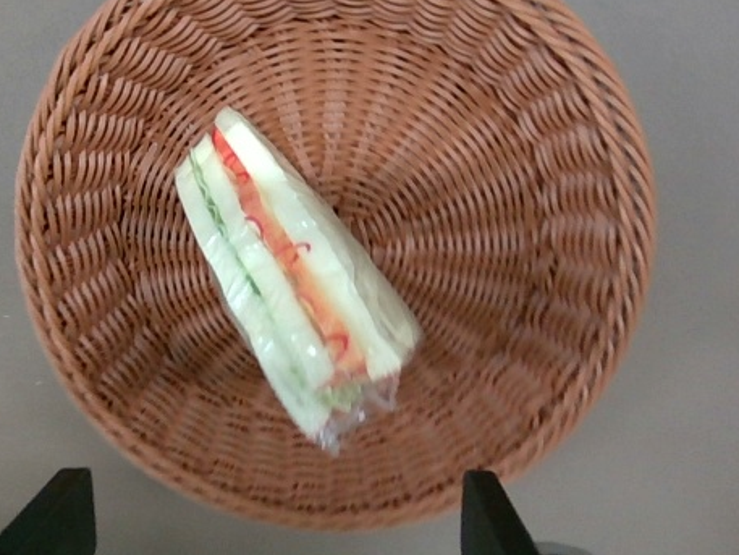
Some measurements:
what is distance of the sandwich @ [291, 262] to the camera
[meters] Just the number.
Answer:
0.247
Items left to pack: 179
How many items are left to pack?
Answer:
179 items
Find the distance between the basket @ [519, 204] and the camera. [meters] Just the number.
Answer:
0.326
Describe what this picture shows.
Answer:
A sandwich in clear wrapping lies in a round brown woven basket on a grey surface, with two dark gripper fingers at the bottom edge.
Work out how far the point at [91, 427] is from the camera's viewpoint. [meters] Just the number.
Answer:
0.366
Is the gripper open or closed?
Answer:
Open
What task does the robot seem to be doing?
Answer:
Picking or placing a wrapped sandwich
